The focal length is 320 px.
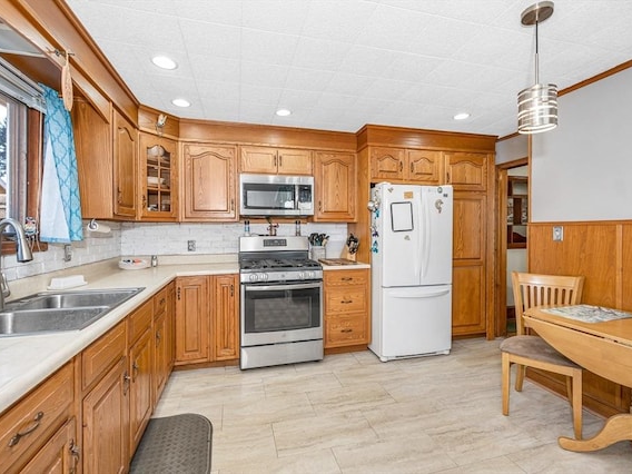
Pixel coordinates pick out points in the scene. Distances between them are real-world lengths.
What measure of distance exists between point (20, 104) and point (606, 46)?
3.52 meters

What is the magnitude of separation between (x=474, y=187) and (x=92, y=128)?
3.74 meters

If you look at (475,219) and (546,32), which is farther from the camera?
(475,219)

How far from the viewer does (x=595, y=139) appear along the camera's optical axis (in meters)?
2.28

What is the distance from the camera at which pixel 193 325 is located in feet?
9.72

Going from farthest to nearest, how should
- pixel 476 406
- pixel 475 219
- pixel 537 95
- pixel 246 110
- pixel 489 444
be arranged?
pixel 475 219 > pixel 246 110 > pixel 476 406 > pixel 489 444 > pixel 537 95

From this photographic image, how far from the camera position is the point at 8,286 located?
5.49 feet

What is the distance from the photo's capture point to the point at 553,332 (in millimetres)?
1897

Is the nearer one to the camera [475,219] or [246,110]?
[246,110]

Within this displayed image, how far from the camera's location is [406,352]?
3191mm

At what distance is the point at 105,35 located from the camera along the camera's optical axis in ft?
5.95

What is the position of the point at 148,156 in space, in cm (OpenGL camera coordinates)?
(-157, 76, -300)

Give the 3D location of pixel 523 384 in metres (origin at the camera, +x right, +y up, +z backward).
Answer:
(1.80, -1.27, -2.69)

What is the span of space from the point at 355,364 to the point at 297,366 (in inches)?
22.6

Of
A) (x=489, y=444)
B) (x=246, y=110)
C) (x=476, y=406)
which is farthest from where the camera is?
(x=246, y=110)

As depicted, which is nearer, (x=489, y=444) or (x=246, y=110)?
(x=489, y=444)

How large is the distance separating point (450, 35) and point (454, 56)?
248 millimetres

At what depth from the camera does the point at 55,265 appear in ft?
7.11

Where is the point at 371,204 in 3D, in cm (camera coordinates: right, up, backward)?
(58, 34, -328)

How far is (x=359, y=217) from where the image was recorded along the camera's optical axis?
362cm

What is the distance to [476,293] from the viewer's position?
3685 millimetres

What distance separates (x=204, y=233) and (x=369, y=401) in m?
2.42

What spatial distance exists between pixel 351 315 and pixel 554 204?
2.10m
